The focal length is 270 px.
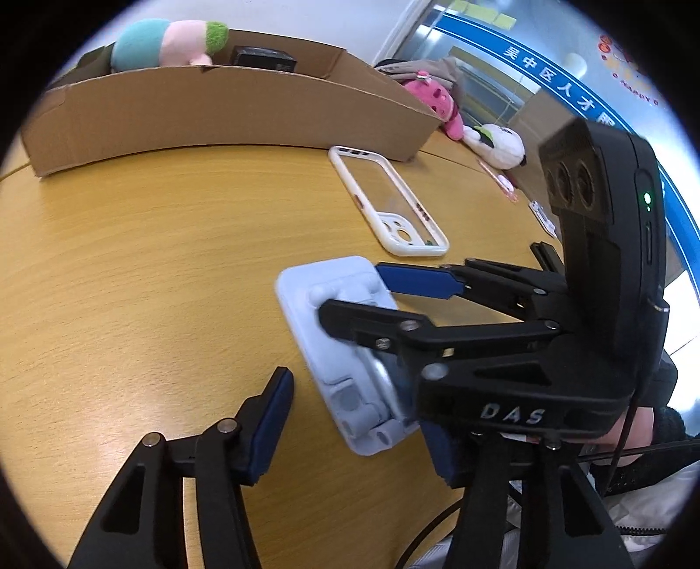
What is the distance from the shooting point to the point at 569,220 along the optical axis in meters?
0.100

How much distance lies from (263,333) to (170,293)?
2.44 inches

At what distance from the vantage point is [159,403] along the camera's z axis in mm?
102

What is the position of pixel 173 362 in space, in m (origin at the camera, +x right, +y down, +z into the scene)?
(-0.093, 0.031, 0.115)

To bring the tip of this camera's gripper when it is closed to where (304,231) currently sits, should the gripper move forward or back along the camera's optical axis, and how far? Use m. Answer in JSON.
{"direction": "forward", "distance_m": 0.066}

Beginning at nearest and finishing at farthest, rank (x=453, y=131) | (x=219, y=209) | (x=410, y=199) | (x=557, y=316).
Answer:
(x=557, y=316) < (x=219, y=209) < (x=410, y=199) < (x=453, y=131)

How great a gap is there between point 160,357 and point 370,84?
1.445 feet

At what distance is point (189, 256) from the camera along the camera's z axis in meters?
0.147

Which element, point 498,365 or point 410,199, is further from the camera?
point 410,199

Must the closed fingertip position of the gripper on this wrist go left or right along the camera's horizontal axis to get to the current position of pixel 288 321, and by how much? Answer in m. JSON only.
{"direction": "left", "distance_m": 0.035}

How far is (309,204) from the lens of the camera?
213 millimetres

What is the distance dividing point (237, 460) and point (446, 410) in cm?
6.8

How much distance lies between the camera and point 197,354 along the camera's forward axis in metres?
0.124

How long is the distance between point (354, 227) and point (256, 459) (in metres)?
0.191

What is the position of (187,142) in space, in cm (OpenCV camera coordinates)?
(-14.7, -14.5, 17.6)

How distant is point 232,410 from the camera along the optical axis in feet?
0.388

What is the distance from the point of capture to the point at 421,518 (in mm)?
123

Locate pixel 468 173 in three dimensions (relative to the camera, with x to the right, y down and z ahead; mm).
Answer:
(231, -252, 440)

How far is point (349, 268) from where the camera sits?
16.9 centimetres

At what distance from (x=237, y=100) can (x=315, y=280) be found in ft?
0.554

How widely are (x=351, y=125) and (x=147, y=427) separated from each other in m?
0.302

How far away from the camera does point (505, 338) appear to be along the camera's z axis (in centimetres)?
8.8

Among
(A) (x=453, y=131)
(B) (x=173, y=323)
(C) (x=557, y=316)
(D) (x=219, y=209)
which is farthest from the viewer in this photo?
(A) (x=453, y=131)

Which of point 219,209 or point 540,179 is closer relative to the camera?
point 219,209

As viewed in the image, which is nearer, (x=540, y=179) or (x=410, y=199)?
(x=410, y=199)

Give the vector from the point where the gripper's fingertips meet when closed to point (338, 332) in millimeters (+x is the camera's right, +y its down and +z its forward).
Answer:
(-5, -20, 4)

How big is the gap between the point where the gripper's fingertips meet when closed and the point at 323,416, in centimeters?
3.2
